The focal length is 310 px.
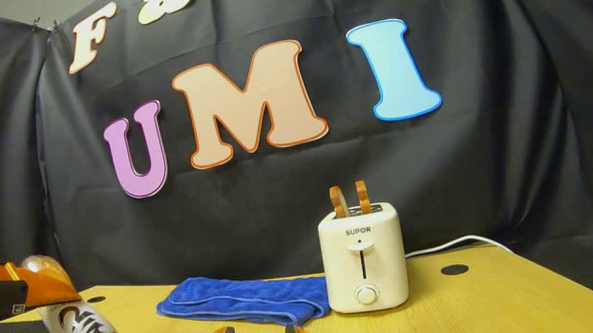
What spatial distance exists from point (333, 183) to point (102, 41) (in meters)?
1.28

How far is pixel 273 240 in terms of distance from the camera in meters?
0.81

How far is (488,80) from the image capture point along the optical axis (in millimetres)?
600

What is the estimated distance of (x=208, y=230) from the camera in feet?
2.78

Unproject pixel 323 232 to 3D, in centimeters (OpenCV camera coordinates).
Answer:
(4.2, 11.3, 45.8)

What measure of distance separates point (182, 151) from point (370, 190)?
559 mm

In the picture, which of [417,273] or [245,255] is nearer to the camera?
[417,273]

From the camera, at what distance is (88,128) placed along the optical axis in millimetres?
1027

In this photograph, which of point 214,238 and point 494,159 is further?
point 214,238

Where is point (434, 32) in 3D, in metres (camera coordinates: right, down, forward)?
(0.374, -0.412, 0.697)

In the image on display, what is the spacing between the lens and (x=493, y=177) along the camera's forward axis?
0.60 meters

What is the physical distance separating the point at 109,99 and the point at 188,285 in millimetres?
887

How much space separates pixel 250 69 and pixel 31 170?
112.4cm

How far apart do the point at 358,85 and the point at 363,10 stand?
295 millimetres

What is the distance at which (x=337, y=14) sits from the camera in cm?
82.4

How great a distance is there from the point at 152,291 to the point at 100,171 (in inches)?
22.62

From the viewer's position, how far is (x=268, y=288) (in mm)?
528

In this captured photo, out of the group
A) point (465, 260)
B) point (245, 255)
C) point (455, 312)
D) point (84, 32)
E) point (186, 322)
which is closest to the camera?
point (455, 312)

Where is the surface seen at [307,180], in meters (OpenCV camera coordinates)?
(0.030, 0.041, 0.787)

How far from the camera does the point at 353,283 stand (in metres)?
0.42

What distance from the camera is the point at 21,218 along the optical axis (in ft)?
2.98

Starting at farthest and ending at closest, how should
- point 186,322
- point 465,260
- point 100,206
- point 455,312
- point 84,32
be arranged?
1. point 84,32
2. point 100,206
3. point 465,260
4. point 186,322
5. point 455,312
